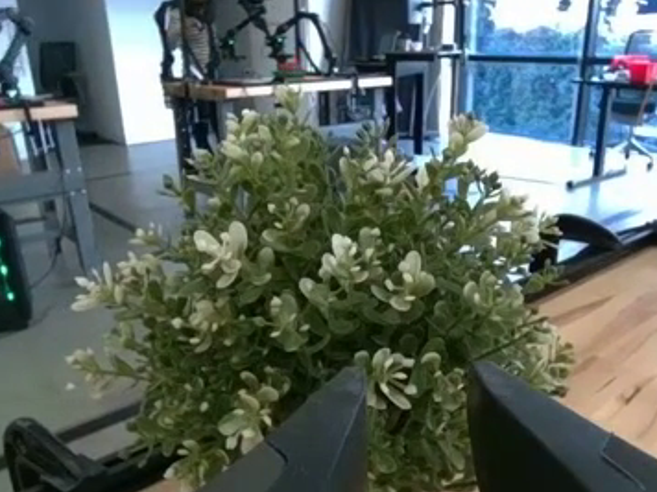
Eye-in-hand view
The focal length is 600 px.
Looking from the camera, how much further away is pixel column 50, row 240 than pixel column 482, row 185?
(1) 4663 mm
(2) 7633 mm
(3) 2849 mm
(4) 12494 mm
3
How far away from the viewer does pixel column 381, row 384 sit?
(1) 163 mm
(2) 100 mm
1
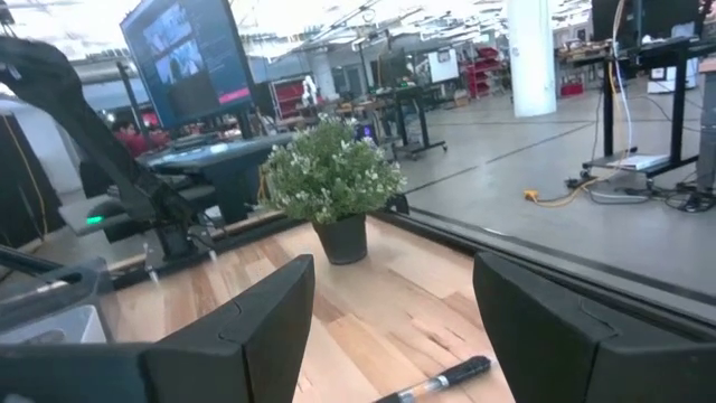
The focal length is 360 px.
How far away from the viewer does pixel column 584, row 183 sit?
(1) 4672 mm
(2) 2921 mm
2
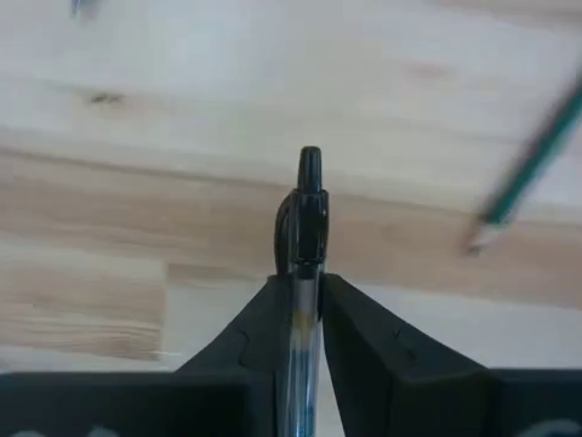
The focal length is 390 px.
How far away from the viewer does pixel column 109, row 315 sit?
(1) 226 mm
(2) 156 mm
2
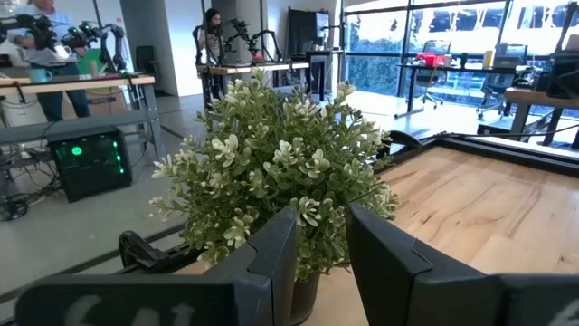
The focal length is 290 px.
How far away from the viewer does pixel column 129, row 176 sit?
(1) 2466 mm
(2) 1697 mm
1
